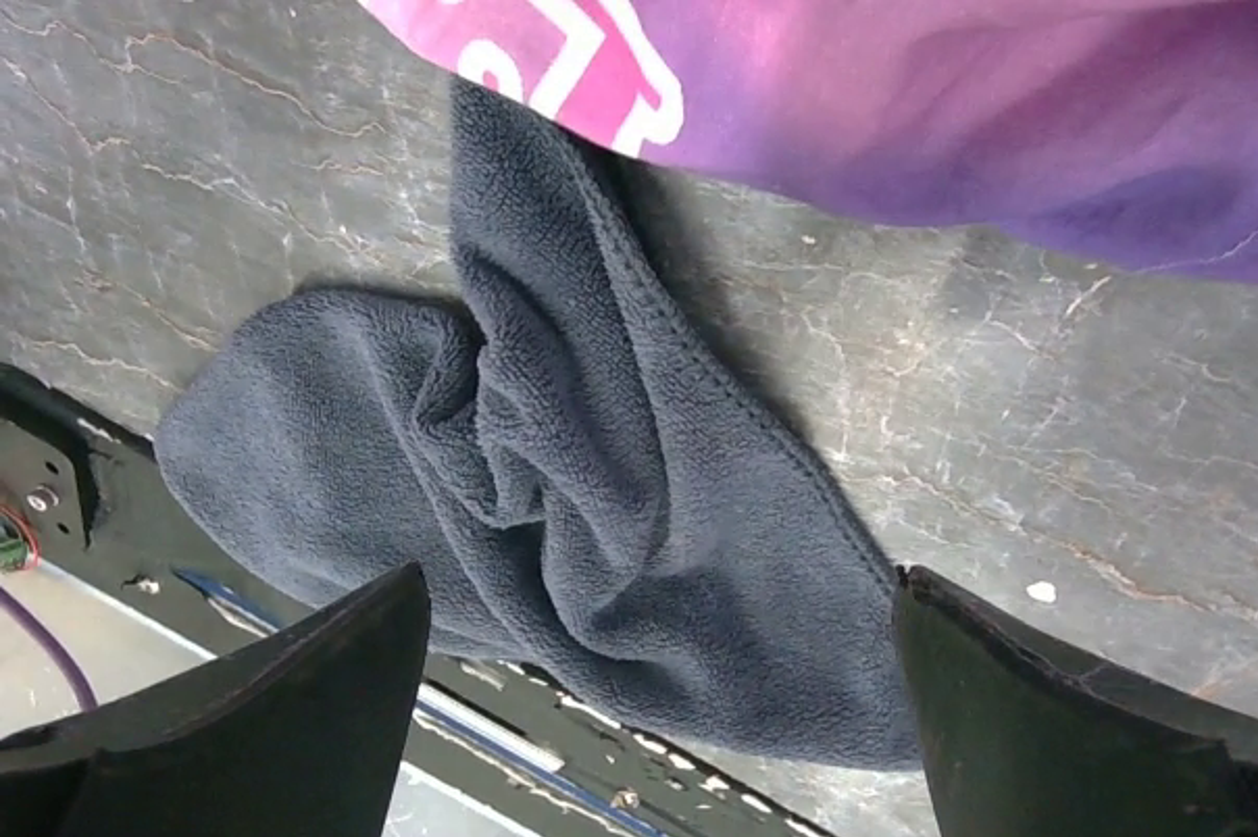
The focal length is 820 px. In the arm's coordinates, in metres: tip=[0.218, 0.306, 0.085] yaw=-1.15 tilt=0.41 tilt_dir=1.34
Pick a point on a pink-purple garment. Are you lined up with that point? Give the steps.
Pink-purple garment: pixel (1136, 134)
Where the gripper would land: (740, 427)
Gap right in the picture ≈ 0.059 m
Gap up in the picture ≈ 0.078 m
Picture right, in the arm's axes = (cos(yaw), sin(yaw)) = (cos(-1.15), sin(-1.15)) = (0.408, -0.913)
Picture up, in the arm's axes = (-sin(yaw), cos(yaw)) = (0.913, 0.408)
Move = gap right × picture right + gap up × picture up = 0.059 × (0.408, -0.913) + 0.078 × (0.913, 0.408) = (0.095, -0.022) m
Target = tip + move = (0.218, 0.306) + (0.095, -0.022) = (0.313, 0.284) m
Length of the move = √(0.095² + (-0.022)²) = 0.098 m
Lined up (within 0.02 m)? 0.098 ≥ 0.02, so no
